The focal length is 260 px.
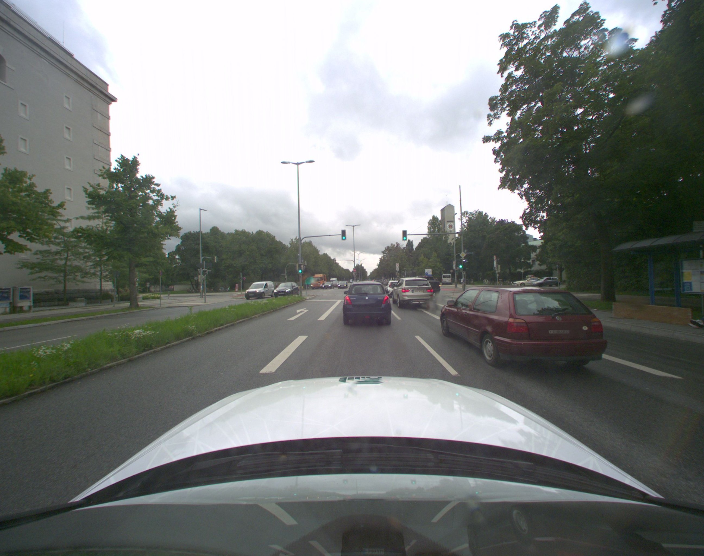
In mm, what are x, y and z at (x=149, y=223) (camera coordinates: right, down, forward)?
(-14413, -3645, 18323)

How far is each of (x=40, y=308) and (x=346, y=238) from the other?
23.6 meters

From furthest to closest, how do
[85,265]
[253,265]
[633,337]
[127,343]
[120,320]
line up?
[253,265] > [85,265] > [120,320] > [633,337] > [127,343]

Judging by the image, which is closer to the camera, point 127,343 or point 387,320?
point 127,343

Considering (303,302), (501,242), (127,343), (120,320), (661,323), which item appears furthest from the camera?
(501,242)

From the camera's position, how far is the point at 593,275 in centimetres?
1904

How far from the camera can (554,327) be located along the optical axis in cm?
394

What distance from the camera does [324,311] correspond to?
13.3 m

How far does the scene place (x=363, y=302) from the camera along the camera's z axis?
28.3 ft

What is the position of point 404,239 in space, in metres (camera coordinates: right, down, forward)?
(4.38, -3.35, 24.28)

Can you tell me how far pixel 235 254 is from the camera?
63471 mm

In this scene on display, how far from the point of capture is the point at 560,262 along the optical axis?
2229 cm

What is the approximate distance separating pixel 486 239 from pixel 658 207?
143 ft

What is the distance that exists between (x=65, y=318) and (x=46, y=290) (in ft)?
43.7

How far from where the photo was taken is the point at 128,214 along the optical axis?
18998 millimetres

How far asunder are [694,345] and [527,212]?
10.1 metres

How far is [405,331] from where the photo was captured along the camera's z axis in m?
7.89

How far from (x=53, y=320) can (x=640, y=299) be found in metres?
30.9

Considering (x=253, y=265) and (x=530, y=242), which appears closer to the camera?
(x=530, y=242)

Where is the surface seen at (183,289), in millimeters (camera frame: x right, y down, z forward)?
(-42263, 3231, 64107)

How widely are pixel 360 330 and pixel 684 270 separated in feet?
34.2

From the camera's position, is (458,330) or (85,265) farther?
(85,265)

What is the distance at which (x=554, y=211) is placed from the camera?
1238cm
